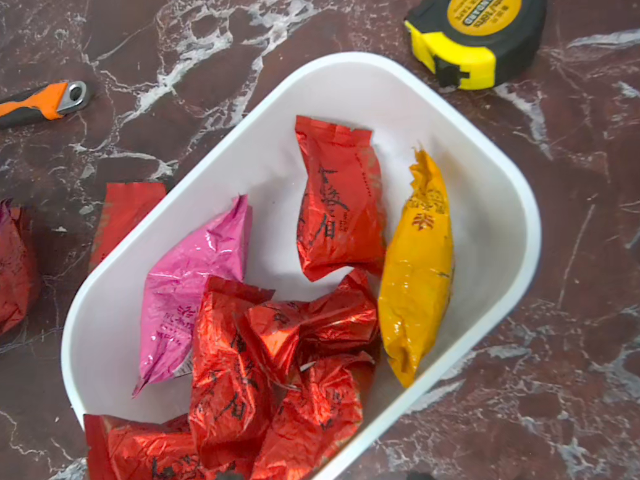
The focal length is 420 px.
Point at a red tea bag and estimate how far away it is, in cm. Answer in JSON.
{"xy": [341, 217], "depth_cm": 23.4}
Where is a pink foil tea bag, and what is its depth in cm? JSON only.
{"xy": [214, 250], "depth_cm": 23.4}
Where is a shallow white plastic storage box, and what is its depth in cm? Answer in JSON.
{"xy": [357, 90], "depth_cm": 24.3}
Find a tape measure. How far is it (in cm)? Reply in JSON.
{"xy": [477, 26], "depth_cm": 24.7}
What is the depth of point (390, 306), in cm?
20.0
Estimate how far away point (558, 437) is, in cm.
22.2
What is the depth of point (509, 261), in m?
0.198
